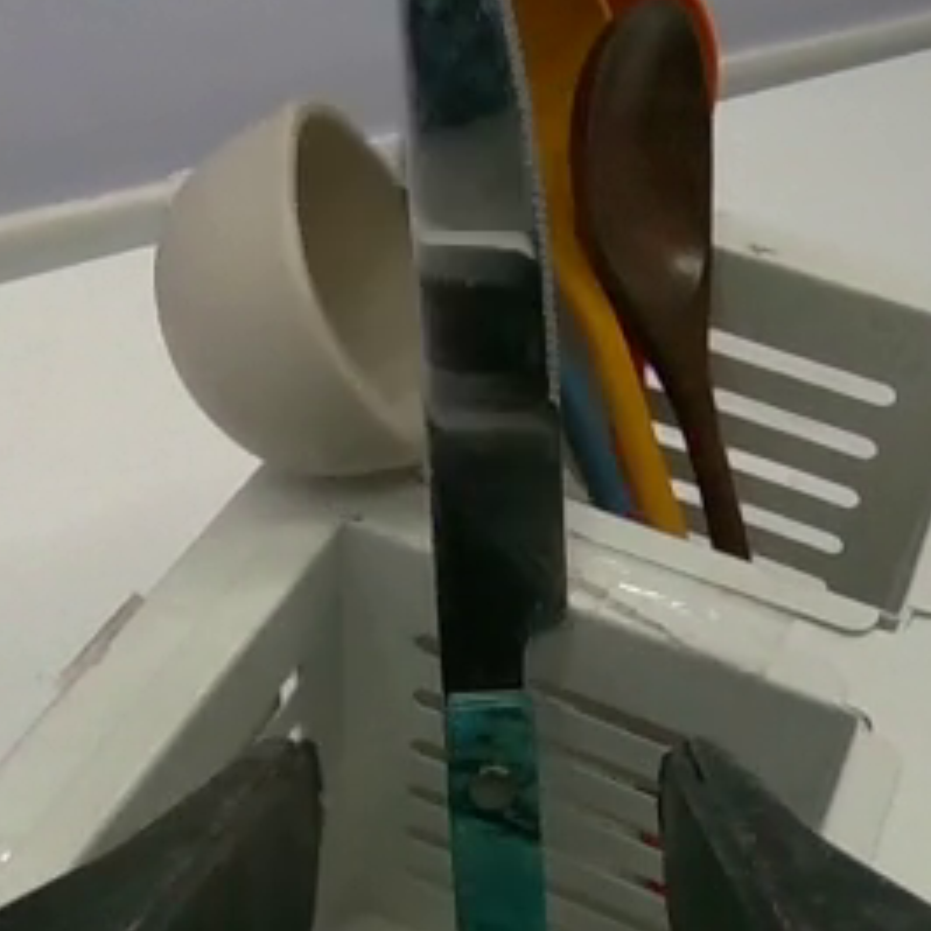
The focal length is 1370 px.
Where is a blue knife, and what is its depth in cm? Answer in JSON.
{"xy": [474, 176], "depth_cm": 13.5}
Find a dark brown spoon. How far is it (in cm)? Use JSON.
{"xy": [645, 96], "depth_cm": 21.3}
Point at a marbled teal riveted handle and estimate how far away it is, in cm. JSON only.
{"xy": [488, 726], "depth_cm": 15.3}
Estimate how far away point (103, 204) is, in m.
0.47
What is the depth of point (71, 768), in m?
0.16
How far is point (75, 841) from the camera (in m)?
0.15
